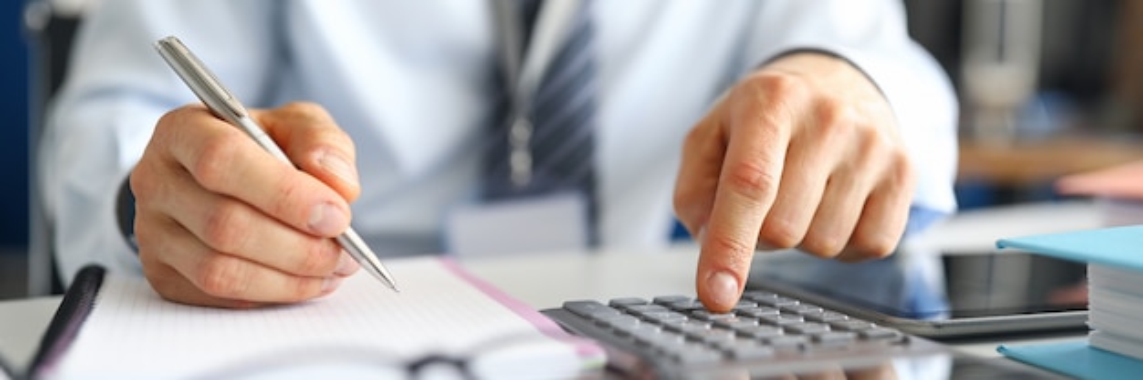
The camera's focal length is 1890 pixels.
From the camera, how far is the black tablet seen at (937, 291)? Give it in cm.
108.0 cm
